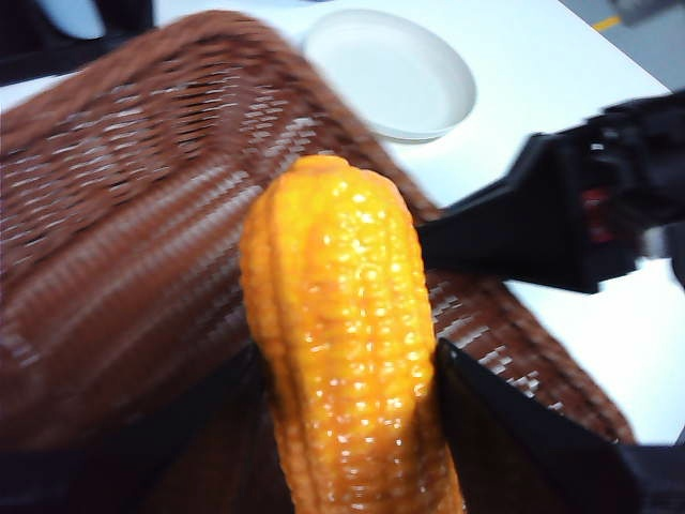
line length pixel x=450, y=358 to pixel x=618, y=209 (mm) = 116
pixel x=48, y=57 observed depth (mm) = 414
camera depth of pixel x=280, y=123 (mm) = 317
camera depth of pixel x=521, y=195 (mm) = 203
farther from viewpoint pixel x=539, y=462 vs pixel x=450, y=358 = pixel x=450, y=358
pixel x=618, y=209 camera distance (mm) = 189
